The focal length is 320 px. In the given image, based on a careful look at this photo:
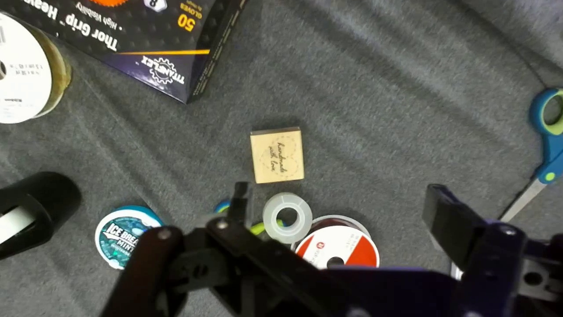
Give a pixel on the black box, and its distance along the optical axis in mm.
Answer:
(162, 39), 252 mm

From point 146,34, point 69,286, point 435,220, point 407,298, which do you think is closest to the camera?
point 407,298

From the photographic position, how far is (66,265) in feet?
1.240

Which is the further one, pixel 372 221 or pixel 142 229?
pixel 372 221

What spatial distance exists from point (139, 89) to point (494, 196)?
1.327ft

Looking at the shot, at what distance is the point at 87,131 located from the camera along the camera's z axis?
330mm

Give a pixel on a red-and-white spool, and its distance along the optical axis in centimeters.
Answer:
[363, 252], 35.7 centimeters

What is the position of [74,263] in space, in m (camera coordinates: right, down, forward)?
(-0.243, 0.121, 0.378)

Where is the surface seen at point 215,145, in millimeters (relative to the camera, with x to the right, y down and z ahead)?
(-70, -15, 339)

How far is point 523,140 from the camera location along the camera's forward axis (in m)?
0.351

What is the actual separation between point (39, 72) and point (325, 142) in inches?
10.87

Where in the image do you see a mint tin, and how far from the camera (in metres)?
(115, 233), 0.349 metres

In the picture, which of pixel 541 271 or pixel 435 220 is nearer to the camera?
pixel 541 271

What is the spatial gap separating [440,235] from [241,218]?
0.299 ft

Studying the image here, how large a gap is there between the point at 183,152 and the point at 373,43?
0.222 meters

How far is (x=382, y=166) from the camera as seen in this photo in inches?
13.91

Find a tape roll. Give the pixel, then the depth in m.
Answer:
(270, 215), 0.340 m

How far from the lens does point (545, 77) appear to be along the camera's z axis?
0.326 metres

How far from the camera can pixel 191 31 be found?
0.821ft

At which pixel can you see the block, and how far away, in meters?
(278, 156), 0.318 meters

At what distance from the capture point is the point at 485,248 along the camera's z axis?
0.098 metres

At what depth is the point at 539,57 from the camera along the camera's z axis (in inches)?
12.22

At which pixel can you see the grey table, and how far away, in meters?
[374,88], 0.327 meters
